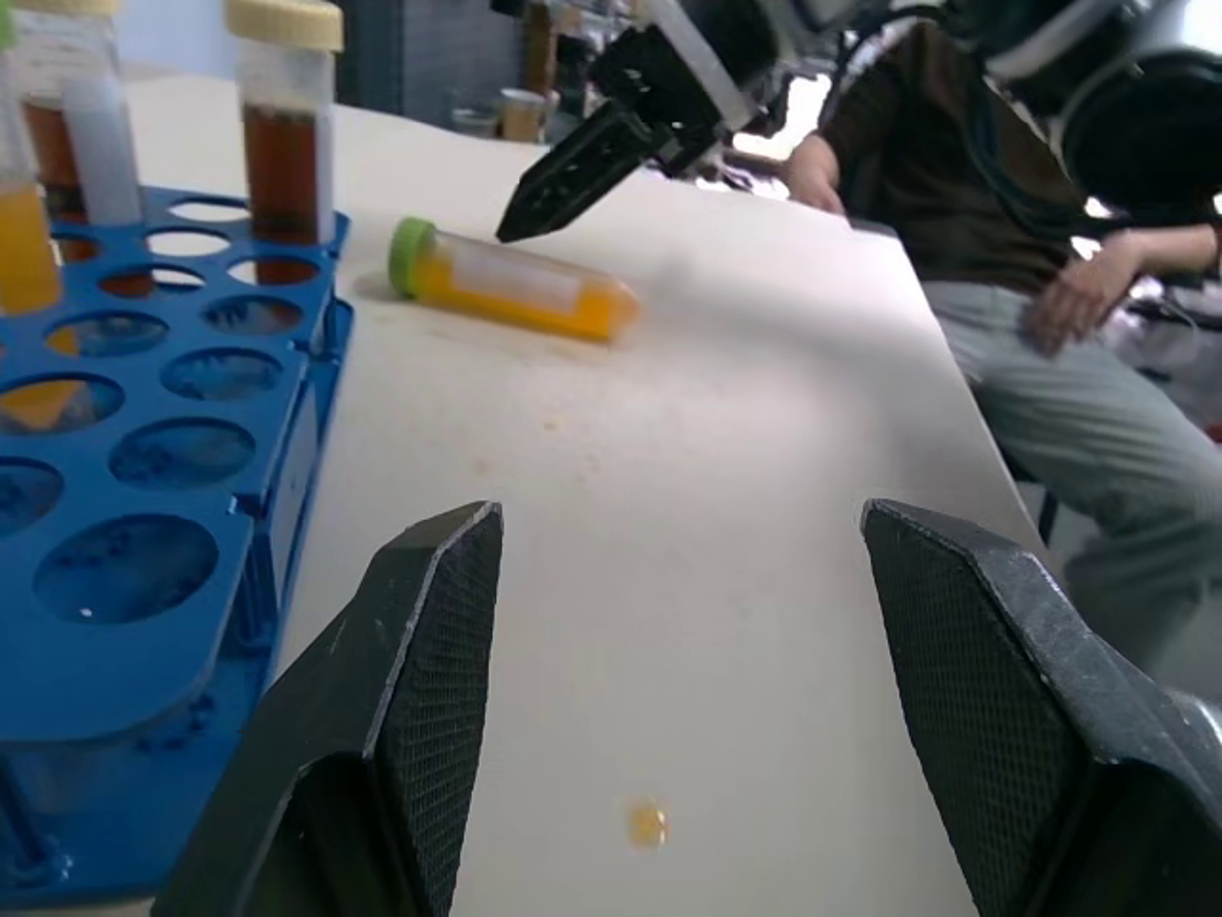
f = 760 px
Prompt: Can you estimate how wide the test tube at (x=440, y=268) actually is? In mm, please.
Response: Approximately 30 mm

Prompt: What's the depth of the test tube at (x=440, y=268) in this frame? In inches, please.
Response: Approximately 13.1 in

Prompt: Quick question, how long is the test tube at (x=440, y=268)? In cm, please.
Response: Approximately 10.9 cm

